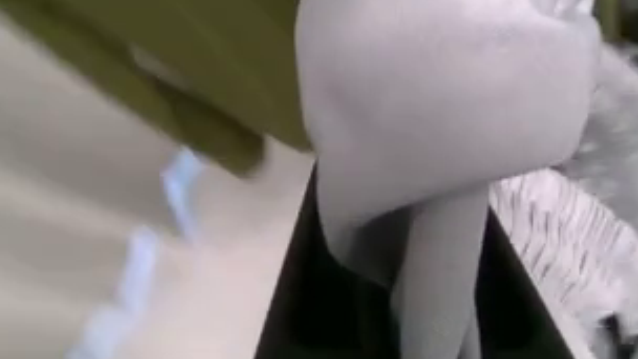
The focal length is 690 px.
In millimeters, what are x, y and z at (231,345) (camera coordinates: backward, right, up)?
(-1294, -160, -311)

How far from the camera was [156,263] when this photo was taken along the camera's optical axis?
56.40 inches

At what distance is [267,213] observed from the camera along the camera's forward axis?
1.35 meters

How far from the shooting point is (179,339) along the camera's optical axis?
1349 millimetres

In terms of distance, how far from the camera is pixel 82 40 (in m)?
0.54

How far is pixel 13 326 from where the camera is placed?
122.0cm

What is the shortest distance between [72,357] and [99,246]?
24.4cm

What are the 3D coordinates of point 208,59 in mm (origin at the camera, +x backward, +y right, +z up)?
(-617, -99, 110)

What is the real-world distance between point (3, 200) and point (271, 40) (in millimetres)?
697

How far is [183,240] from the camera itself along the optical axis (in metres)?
1.42

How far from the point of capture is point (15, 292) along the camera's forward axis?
1192mm

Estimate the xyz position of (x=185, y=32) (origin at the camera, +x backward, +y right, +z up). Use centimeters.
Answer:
(-57.8, -11.2, 12.7)

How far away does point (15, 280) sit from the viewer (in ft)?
3.87

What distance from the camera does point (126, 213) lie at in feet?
4.39
